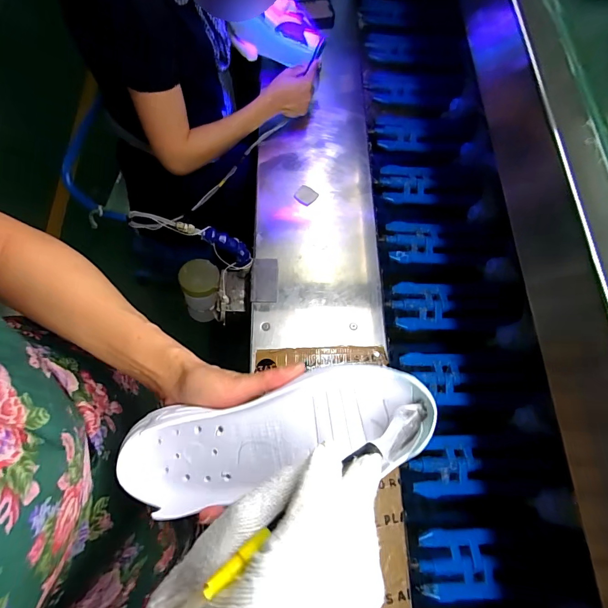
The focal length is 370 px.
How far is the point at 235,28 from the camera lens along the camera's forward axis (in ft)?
2.50

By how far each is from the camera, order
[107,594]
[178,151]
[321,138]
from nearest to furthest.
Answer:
[107,594] < [178,151] < [321,138]

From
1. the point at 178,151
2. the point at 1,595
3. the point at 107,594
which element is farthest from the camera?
the point at 178,151

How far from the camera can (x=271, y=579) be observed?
168 millimetres

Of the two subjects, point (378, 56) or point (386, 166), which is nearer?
point (386, 166)

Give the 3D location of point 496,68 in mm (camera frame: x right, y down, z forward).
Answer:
(421, -515, 802)

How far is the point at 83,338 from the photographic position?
0.33 meters

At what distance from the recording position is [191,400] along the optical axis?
30.1cm

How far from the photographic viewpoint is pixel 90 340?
33.2 centimetres

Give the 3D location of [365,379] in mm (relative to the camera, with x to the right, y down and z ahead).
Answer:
(46, 56, 272)

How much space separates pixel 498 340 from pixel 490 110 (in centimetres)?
50.1

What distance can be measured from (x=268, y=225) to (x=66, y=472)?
56.5 cm

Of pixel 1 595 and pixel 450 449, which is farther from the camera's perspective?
pixel 450 449

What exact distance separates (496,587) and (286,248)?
644 mm

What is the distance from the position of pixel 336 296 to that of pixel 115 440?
0.42m

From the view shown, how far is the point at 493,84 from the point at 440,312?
1.750ft

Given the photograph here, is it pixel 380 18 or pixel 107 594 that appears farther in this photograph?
pixel 380 18

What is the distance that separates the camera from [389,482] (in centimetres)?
56.3

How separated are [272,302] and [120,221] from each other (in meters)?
0.61

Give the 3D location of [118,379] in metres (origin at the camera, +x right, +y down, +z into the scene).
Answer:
(-0.203, 0.082, 0.400)

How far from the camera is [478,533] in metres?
0.58

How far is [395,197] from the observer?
0.79m

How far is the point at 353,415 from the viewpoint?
27.8 centimetres
